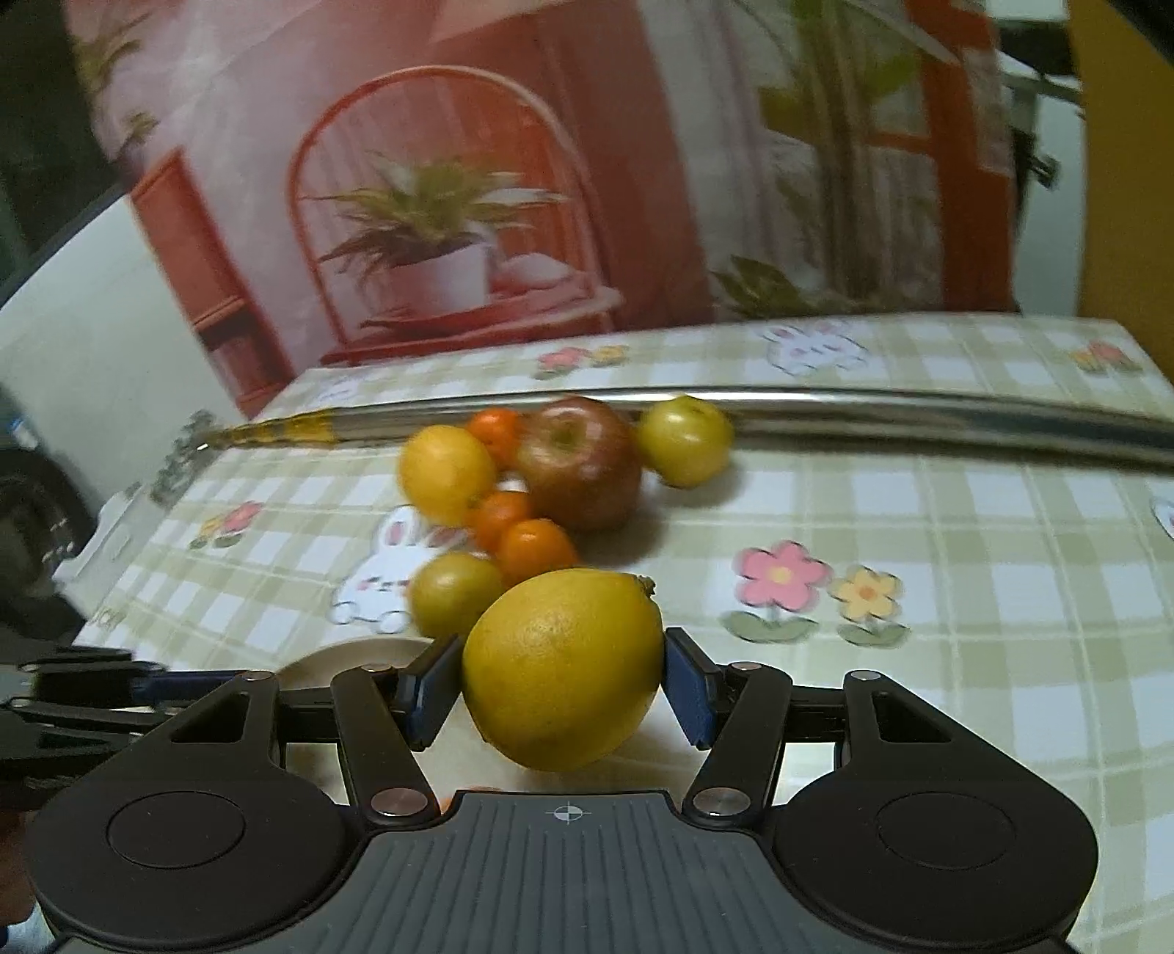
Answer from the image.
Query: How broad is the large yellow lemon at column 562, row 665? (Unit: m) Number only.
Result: 0.048
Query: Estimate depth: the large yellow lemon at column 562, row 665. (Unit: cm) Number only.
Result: 11.7
